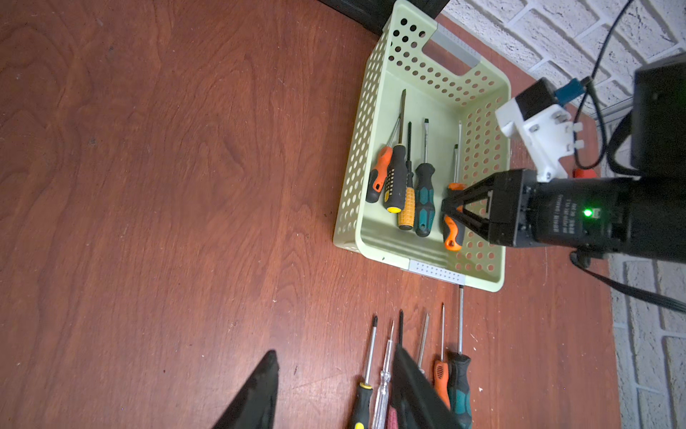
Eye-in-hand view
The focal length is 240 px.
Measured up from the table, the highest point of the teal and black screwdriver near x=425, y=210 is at 30 mm.
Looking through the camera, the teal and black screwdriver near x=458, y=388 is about 321 mm away.
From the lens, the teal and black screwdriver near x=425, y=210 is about 337 mm away.
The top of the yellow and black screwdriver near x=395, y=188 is 27 mm above the table.
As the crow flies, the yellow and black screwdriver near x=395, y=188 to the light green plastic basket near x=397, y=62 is 188 mm.
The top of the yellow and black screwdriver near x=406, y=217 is 22 mm above the table.
